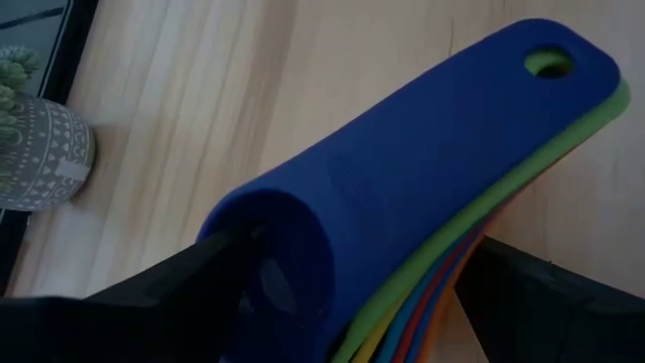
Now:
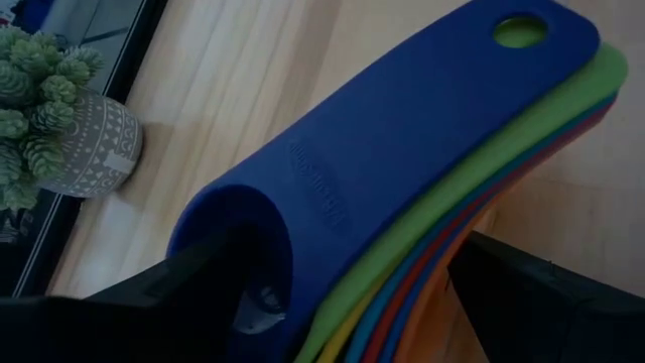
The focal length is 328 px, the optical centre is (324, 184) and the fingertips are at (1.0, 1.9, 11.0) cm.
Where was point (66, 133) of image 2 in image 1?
[7, 144]
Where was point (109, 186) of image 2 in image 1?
[63, 195]
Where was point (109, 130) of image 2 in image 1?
[57, 136]
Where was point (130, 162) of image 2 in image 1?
[85, 169]
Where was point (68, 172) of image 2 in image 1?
[14, 186]
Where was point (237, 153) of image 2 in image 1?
[205, 155]
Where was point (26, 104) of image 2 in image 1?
out of view
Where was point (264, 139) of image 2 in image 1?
[232, 140]
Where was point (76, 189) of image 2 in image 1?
[25, 202]
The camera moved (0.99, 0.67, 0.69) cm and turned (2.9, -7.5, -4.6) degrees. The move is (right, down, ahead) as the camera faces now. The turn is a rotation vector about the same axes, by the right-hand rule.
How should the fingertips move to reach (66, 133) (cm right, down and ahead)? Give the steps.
In image 1: (7, 144)
Lens distortion: small
Without the rotation = (7, 144) rotated by (-2.9, 7.5, 4.6) degrees = (86, 143)
Disparity in x = 86 - 66 = 20 px
Pixels from centre = 86 - 324 = -238 px
Depth = (focal length * move right - pixels from centre * move ahead) / disparity = (328 * 0.99 - (-238) * 0.69) / 20 = (324.72 - (-164.22)) / 20 = 488.94 / 20 = 24.4 cm
Right of the camera: about -19.6 cm
Down from the camera: about -3.9 cm
From the fingertips = (right, down, depth) - fingertips = (-19.6, -3.9, 24.4) - (1.0, 1.9, 11.0) = (-20.6, -5.8, 13.4) cm
Between the fingers? no
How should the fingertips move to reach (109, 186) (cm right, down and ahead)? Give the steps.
In image 1: (63, 195)
Lens distortion: small
Without the rotation = (63, 195) rotated by (-2.9, 7.5, 4.6) degrees = (126, 192)
Disparity in x = 126 - 109 = 17 px
Pixels from centre = 126 - 324 = -198 px
Depth = (focal length * move right - pixels from centre * move ahead) / disparity = (328 * 0.99 - (-198) * 0.69) / 17 = (324.72 - (-136.62)) / 17 = 461.34 / 17 = 27.1 cm
Right of the camera: about -18.0 cm
Down from the camera: about 0.1 cm
From the fingertips = (right, down, depth) - fingertips = (-18.0, 0.1, 27.1) - (1.0, 1.9, 11.0) = (-19.0, -1.8, 16.1) cm
Between the fingers? no
